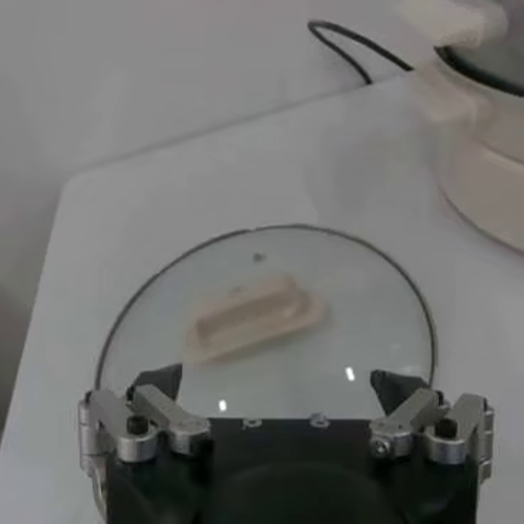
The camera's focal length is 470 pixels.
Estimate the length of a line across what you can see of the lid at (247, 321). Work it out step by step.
Physical span ≈ 27.5 cm
Edges: (117, 321), (430, 321)
Span in pixels = 430 − 117 = 313 px
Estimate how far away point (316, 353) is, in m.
0.367
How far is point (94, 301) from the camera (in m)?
0.470
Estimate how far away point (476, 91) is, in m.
0.342
